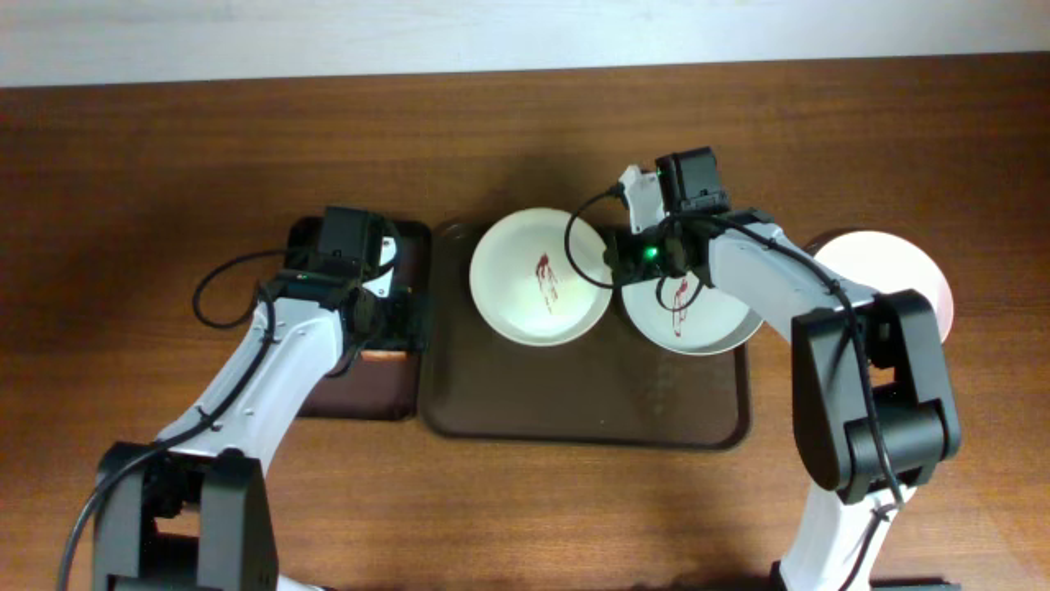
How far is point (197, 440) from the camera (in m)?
0.464
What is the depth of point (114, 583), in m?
0.450
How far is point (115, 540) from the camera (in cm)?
44.1
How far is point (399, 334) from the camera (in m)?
0.802
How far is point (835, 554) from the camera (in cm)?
59.5
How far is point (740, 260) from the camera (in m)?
0.646
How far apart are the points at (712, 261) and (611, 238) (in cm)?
18.5
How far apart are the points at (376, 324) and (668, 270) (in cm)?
32.3
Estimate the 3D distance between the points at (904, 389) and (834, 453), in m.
0.074
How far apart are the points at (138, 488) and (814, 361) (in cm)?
43.0
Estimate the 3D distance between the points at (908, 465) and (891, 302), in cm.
11.1
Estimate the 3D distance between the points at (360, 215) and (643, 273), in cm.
34.4
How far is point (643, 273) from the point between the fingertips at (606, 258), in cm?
10.3
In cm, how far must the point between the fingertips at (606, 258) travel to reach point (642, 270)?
10.3
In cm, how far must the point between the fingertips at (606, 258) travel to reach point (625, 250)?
10.6
